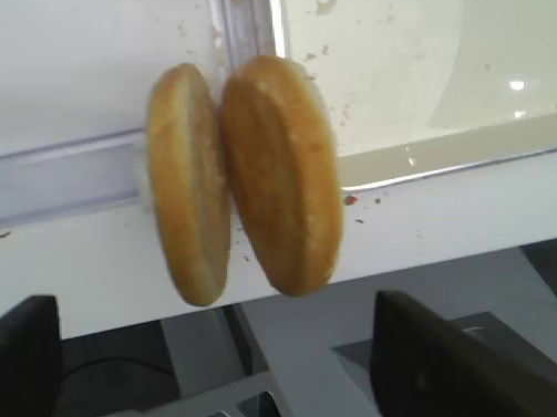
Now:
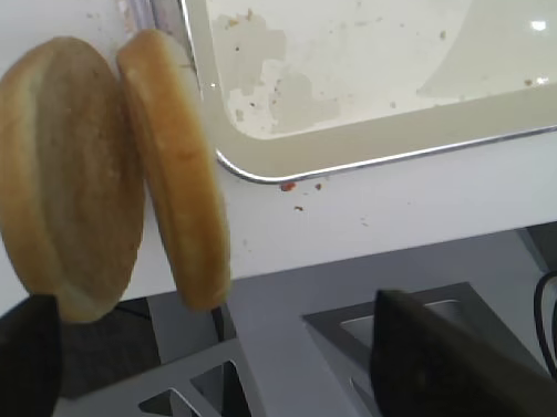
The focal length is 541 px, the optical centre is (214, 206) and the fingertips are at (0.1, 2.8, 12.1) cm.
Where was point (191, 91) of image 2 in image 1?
[316, 95]
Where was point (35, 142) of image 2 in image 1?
[189, 138]
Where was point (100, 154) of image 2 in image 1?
[211, 161]
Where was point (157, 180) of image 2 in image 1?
[282, 171]
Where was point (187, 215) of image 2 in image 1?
[316, 196]
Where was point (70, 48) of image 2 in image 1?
[194, 72]
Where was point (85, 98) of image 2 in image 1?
[202, 114]
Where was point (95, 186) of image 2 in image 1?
[210, 186]
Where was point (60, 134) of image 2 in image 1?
[196, 137]
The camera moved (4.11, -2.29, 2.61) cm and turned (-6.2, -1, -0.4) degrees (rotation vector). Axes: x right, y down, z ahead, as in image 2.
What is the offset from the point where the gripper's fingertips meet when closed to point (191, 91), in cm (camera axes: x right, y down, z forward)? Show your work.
Match in image 1: (316, 95)
Lens distortion: small
Without the rotation = (316, 95) rotated by (6.2, 1, 0.4) degrees = (330, 33)
Shift in x = 330 - 191 = 139 px
Pixels from centre = 330 - 214 = 116 px
Depth = (focal length * move right - pixels from centre * move ahead) / shift = (541 * 4.11 - 116 * 2.61) / 139 = (2223.51 - 302.76) / 139 = 1920.75 / 139 = 13.8 cm
Right of the camera = (x - centre x) * depth / focal length = (191 - 214) * 13.8 / 541 = -0.6 cm
Down from the camera = (y - centre y) * depth / focal length = (91 - 206) * 13.8 / 541 = -2.9 cm
From the fingertips = (right, down, depth) - fingertips = (-0.6, -2.9, 13.8) - (0.1, 2.8, 12.1) = (-0.7, -5.7, 1.7) cm
Would closing now pinch that exact spot? no
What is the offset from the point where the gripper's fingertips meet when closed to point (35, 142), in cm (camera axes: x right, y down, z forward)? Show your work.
Match in image 1: (189, 138)
Lens distortion: small
Without the rotation = (189, 138) rotated by (6.2, 1, 0.4) degrees = (199, 77)
Shift in x = 199 - 35 = 164 px
Pixels from centre = 199 - 214 = -15 px
Depth = (focal length * move right - pixels from centre * move ahead) / shift = (541 * 4.11 - (-15) * 2.61) / 164 = (2223.51 - (-39.15)) / 164 = 2262.66 / 164 = 13.8 cm
Right of the camera = (x - centre x) * depth / focal length = (35 - 214) * 13.8 / 541 = -4.6 cm
Down from the camera = (y - centre y) * depth / focal length = (142 - 206) * 13.8 / 541 = -1.6 cm
From the fingertips = (right, down, depth) - fingertips = (-4.6, -1.6, 13.8) - (0.1, 2.8, 12.1) = (-4.7, -4.4, 1.7) cm
Would closing now pinch that exact spot? no
